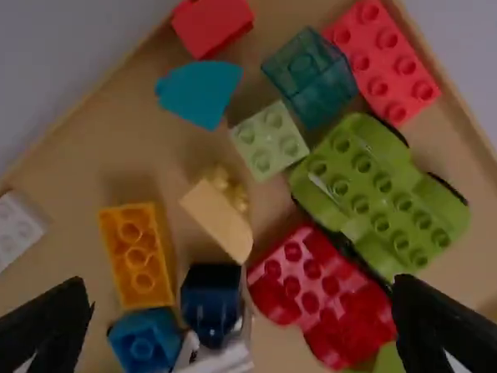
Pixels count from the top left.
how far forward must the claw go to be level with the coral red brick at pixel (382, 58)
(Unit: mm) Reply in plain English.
Measured along the approach axis, the fingertips are short of the coral red brick at pixel (382, 58) by 104mm.
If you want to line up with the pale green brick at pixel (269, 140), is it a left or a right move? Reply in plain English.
Compared with the jaws, the pale green brick at pixel (269, 140) is off to the right.
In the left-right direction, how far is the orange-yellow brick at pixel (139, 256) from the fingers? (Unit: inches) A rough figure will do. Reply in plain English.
The left-right offset of the orange-yellow brick at pixel (139, 256) with respect to the end effector is 2in to the left.
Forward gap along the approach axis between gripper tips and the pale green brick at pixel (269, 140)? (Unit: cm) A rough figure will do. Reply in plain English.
Along the gripper's pointing direction, the pale green brick at pixel (269, 140) lies ahead of the fingertips by 9cm.
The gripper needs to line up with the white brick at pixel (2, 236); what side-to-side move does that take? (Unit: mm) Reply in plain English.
To be in line with the white brick at pixel (2, 236), the fingertips should slide 150mm to the left.
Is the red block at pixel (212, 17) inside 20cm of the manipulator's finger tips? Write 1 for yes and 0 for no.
1
